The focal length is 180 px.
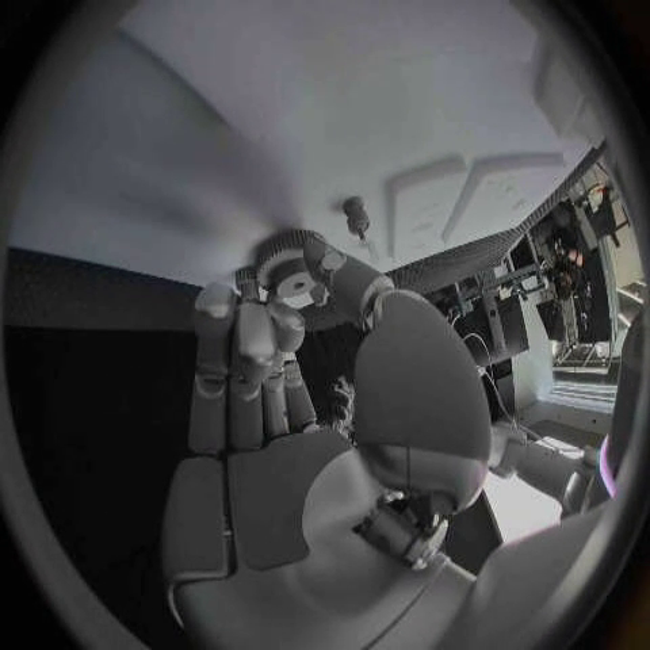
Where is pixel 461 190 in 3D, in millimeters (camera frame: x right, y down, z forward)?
(102, -78, 95)

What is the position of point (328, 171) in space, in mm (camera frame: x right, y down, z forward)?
(4, -61, 79)

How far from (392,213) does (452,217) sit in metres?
0.071

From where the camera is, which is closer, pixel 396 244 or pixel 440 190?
pixel 440 190

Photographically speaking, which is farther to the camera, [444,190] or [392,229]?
[392,229]

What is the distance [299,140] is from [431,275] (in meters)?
0.380

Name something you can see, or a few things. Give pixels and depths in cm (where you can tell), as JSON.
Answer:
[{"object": "board", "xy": [340, 96]}, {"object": "small upright peg", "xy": [356, 214], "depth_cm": 10.0}, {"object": "gear", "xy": [283, 257], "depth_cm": 12.0}]

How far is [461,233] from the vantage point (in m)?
0.169

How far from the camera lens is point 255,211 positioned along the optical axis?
0.092m

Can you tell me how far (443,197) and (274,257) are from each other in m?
0.125

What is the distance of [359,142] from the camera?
66 millimetres

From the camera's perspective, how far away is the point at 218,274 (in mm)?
138

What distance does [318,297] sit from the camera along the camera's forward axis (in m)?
0.198

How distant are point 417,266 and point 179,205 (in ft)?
1.002

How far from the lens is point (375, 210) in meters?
0.116

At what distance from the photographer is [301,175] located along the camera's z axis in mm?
78

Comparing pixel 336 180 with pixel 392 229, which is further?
pixel 392 229

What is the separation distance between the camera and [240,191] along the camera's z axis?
0.076m
